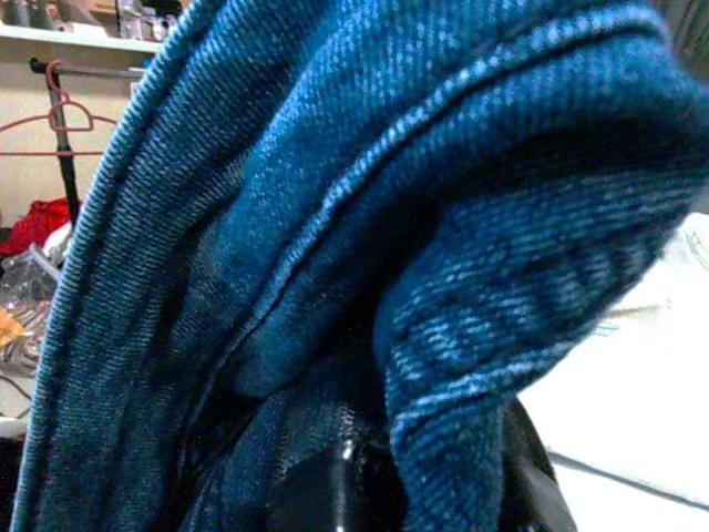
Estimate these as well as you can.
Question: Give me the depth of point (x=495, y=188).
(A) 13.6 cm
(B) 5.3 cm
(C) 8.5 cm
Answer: B

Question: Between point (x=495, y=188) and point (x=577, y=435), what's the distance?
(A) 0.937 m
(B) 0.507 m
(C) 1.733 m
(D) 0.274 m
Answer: D

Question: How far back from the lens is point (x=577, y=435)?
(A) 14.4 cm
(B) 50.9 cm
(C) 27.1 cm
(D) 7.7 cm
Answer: C

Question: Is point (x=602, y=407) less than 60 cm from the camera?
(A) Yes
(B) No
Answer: A

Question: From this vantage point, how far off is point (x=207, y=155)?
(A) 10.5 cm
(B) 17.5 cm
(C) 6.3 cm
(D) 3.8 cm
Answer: C

